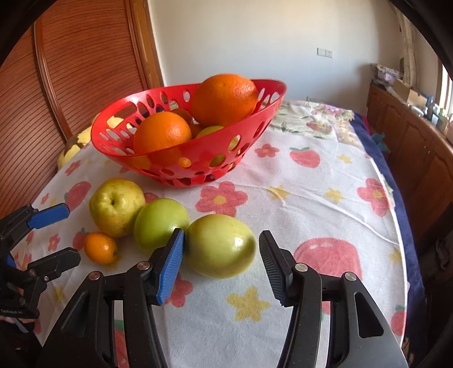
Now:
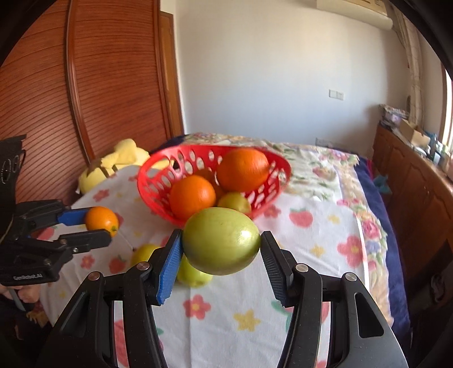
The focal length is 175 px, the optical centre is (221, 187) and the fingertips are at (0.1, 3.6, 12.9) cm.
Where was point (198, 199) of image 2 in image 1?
[165, 137]
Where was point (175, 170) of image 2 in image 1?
[144, 117]
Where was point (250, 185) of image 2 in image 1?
[234, 113]
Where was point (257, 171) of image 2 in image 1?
[242, 96]
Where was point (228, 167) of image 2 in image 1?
[203, 94]
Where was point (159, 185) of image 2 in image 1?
[123, 134]
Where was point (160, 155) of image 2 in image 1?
[124, 102]
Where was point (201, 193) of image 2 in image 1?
[170, 130]
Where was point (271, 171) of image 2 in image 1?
[260, 99]
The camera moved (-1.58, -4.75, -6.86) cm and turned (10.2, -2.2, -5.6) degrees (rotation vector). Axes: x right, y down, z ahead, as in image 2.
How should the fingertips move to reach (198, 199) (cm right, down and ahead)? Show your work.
In image 1: (165, 137)
Lens distortion: too large to triangulate
Depth ≈ 26.0 cm
Right of the camera ≈ -3.6 cm
Down from the camera ≈ 1.8 cm
From the fingertips = (right, down, depth) − fingertips = (-3.6, 1.8, 26.0) − (0.1, 3.6, 12.9) = (-3.7, -1.8, 13.1) cm
Between the fingers? no
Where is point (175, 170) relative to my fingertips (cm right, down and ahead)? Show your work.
In image 1: (144, 117)
Lens distortion: too large to triangulate
Depth ≈ 35.2 cm
Right of the camera ≈ -9.6 cm
Down from the camera ≈ -3.6 cm
From the fingertips = (right, down, depth) − fingertips = (-9.6, -3.6, 35.2) − (0.1, 3.6, 12.9) = (-9.7, -7.2, 22.3) cm
Between the fingers? no
